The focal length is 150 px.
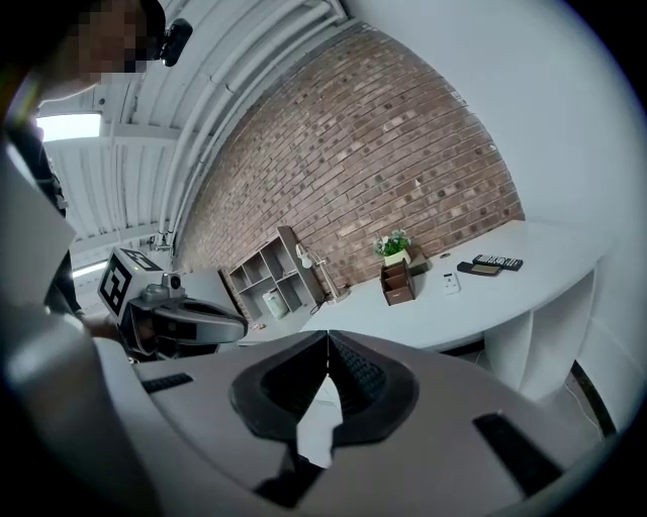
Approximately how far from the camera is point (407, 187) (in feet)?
2.391

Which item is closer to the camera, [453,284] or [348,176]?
[453,284]

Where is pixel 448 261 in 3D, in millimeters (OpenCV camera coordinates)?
(570, 16, 606)

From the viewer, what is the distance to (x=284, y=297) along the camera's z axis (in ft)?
3.724

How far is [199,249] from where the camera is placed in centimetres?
194.0

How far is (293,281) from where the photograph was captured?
1.213 meters

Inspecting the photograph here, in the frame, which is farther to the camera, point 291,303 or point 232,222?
point 232,222

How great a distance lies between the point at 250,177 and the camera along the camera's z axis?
45.89 inches

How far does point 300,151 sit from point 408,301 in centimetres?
109.2

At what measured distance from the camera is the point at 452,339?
268 millimetres

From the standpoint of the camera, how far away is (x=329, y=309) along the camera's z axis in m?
0.818

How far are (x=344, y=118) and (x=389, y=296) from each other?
1035mm

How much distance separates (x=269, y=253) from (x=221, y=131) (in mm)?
1421

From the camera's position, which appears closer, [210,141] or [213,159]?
[210,141]

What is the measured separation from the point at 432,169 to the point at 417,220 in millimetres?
294

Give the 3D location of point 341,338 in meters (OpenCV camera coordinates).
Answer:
(0.010, 0.055, 0.096)

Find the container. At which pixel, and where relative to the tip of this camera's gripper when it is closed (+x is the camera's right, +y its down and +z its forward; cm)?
[398,285], offset (28.5, 5.4, 44.4)

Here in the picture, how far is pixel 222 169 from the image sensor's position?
130.1cm
